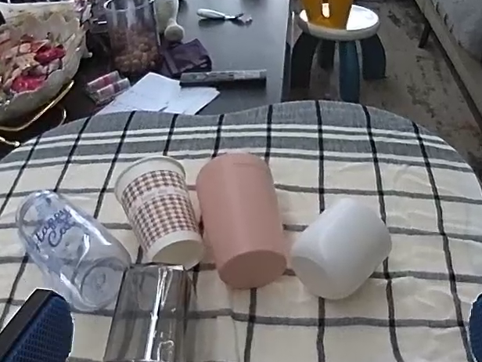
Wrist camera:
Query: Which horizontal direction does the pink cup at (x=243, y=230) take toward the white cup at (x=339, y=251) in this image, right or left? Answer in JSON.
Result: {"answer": "right"}
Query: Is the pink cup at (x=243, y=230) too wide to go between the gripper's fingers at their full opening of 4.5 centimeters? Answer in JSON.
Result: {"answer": true}
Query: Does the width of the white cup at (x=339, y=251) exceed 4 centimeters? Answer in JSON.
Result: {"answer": true}
